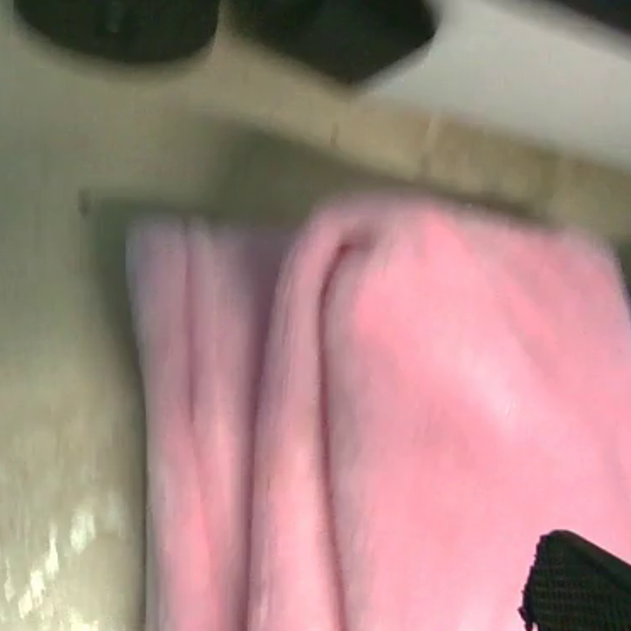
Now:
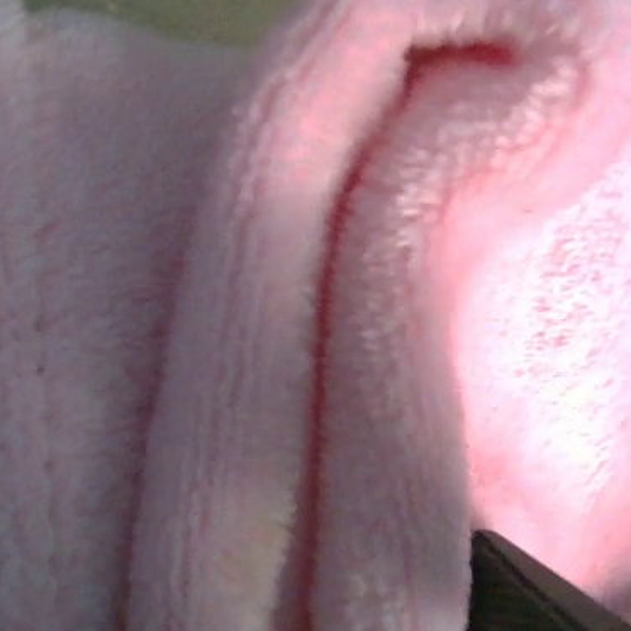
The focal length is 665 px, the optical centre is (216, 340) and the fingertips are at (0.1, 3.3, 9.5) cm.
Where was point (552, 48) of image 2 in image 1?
[376, 243]
